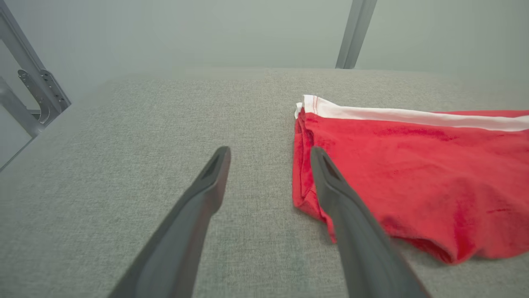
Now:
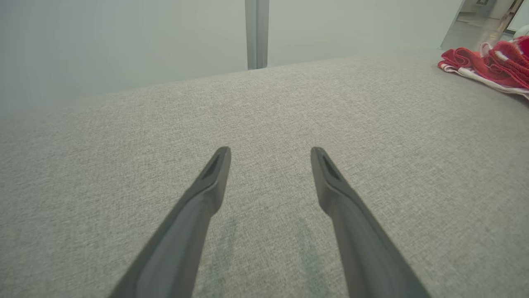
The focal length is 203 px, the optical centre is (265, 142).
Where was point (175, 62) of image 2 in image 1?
[275, 50]
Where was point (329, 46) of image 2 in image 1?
[427, 58]
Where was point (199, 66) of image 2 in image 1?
[294, 56]
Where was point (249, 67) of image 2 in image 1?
[335, 67]
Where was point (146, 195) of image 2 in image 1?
[284, 146]
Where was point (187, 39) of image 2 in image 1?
[291, 31]
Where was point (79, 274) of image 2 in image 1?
[247, 182]
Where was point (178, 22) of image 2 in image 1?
[288, 15]
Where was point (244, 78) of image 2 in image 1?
[348, 75]
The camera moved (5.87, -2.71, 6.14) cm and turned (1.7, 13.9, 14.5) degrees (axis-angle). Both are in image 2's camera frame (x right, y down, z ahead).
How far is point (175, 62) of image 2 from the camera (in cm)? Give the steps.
Same point in image 1: (275, 50)
Lens distortion: small
With the camera's turn undone = (275, 50) rotated by (-1.7, -13.9, -14.5) degrees = (203, 61)
Shift in x = 203 - 175 = 28 px
Pixels from centre = 203 - 265 = -62 px
Depth = (focal length * move right - pixels from centre * move ahead) / shift = (203 * 5.87 - (-62) * 6.14) / 28 = (1191.61 - (-380.68)) / 28 = 1572.29 / 28 = 56.2 cm
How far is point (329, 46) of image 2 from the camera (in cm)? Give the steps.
Same point in image 1: (427, 58)
Lens distortion: small
With the camera's turn undone = (427, 58) rotated by (-1.7, -13.9, -14.5) degrees = (337, 48)
Shift in x = 337 - 329 = 8 px, too small to triangulate
Depth by eye ≈ 74.7 cm
